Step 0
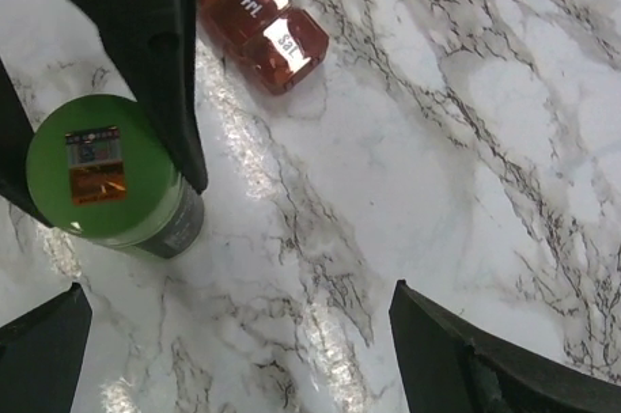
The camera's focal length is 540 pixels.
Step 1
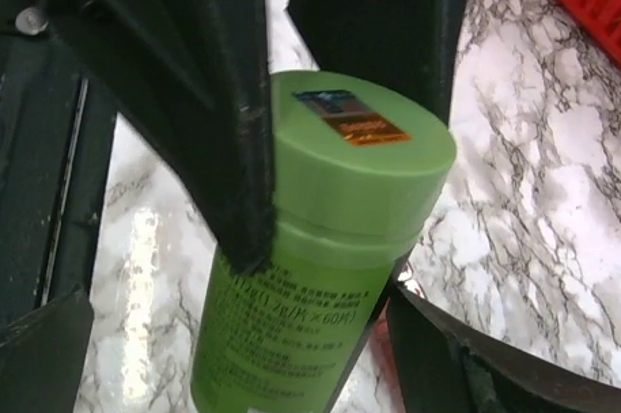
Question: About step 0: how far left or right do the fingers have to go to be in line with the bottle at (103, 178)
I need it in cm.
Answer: 4 cm to the left

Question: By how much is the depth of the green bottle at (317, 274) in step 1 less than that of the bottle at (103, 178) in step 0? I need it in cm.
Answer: 5 cm

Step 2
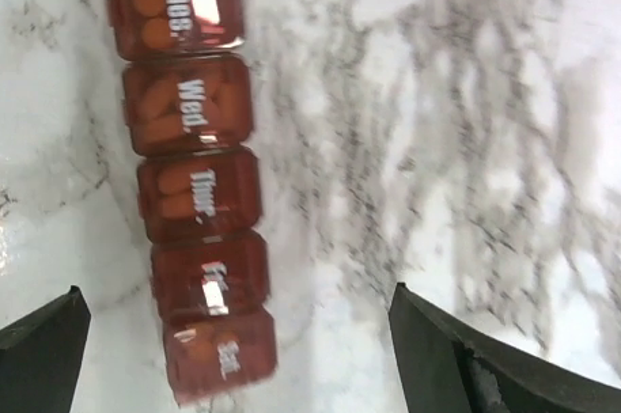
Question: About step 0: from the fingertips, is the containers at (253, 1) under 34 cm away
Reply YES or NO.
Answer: YES

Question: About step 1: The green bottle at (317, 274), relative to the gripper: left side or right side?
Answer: right

